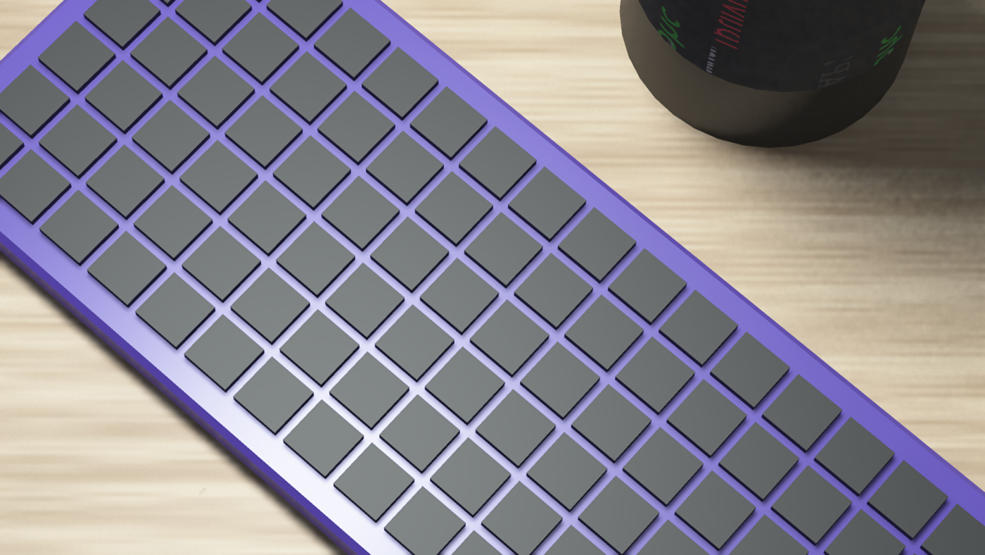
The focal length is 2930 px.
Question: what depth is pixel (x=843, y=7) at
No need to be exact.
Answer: 78 centimeters.

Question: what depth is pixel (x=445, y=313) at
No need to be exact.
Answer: 83 centimeters.

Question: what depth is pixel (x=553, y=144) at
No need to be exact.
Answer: 85 centimeters.

